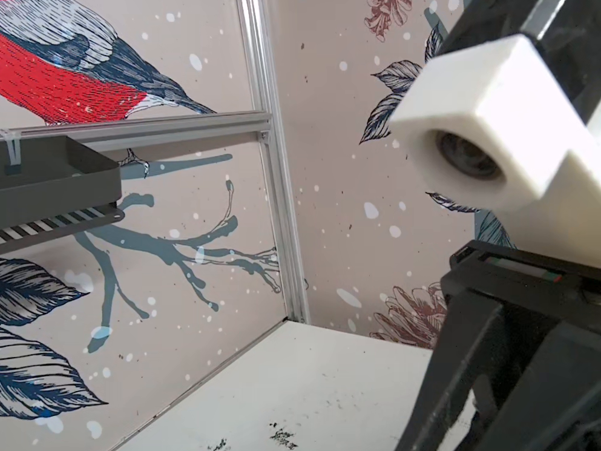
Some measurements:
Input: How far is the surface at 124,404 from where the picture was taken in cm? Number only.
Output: 68.0
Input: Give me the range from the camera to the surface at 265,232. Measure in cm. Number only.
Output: 91.4
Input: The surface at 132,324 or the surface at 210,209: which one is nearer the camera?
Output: surface at 132,324
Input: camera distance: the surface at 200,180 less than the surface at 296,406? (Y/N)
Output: N
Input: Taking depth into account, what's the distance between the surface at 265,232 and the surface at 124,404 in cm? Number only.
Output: 40.1
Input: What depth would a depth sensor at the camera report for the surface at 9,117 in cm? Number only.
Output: 56.8
